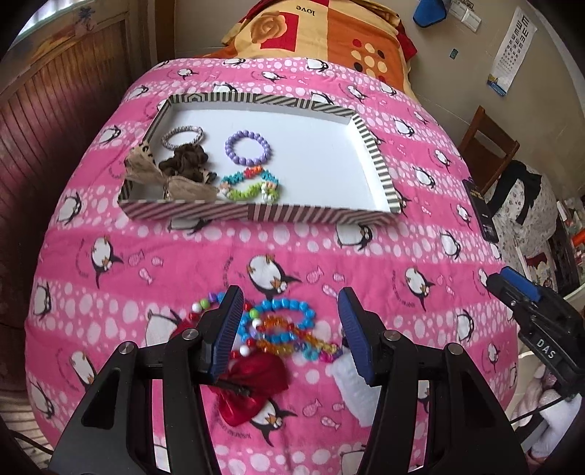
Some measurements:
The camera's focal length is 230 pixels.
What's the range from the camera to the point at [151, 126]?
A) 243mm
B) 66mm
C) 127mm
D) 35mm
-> A
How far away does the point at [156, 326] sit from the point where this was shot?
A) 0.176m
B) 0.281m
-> A
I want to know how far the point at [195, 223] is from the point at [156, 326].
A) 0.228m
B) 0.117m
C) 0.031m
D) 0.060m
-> B
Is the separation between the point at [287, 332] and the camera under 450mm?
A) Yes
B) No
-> A
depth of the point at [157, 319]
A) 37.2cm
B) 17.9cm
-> B
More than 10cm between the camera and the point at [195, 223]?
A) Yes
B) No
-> A
